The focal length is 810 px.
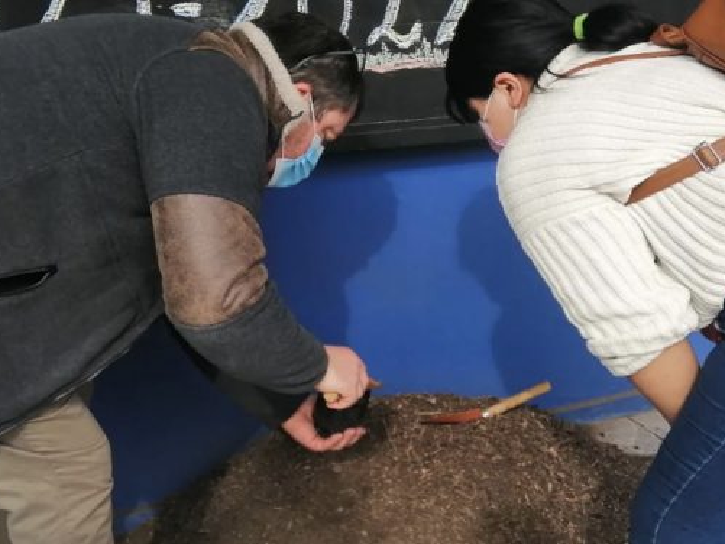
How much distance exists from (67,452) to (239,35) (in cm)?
74

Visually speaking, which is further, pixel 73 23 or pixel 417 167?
pixel 417 167

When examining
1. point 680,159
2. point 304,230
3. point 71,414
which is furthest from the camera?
point 304,230

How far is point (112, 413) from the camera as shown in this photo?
1921mm

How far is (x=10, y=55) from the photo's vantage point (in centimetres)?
114

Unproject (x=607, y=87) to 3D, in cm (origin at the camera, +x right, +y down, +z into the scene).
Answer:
(34, -26, 115)

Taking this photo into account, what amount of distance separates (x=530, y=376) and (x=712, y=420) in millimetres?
1208

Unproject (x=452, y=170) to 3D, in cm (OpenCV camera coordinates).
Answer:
(23, -26, 205)

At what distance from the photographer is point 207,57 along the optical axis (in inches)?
45.0

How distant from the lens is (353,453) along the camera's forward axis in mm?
2044

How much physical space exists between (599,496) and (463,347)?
0.53m

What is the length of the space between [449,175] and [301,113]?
82 cm

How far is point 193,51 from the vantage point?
115 centimetres

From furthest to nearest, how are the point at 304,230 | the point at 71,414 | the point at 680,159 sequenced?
1. the point at 304,230
2. the point at 71,414
3. the point at 680,159

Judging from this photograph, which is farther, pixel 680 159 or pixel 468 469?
pixel 468 469

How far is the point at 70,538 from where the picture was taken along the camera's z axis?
1370mm

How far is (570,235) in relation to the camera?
1.13 metres

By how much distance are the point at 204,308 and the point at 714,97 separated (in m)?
0.75

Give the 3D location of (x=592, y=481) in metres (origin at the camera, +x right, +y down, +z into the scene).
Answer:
(0.59, 0.54, 2.10)

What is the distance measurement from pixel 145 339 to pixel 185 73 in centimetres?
94

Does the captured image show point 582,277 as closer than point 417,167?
Yes

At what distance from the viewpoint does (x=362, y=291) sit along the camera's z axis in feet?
7.00

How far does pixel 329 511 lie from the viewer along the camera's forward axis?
6.32 feet
